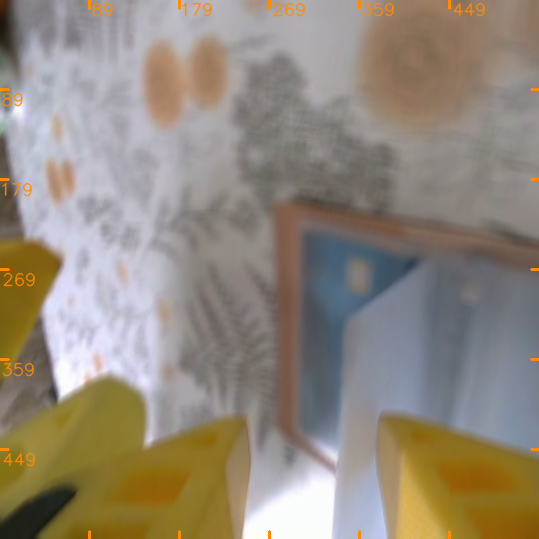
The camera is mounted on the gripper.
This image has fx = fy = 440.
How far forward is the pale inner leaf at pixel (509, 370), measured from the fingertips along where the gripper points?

0.028 m.

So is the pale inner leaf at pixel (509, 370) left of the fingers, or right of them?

Right.

